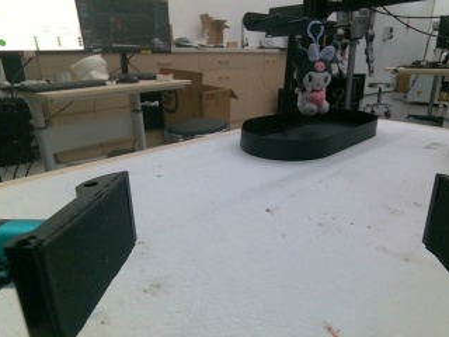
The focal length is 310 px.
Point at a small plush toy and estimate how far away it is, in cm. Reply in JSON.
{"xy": [313, 59], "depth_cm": 51.1}
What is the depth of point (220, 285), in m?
0.192
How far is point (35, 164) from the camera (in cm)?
232.8
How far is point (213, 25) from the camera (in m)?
2.951
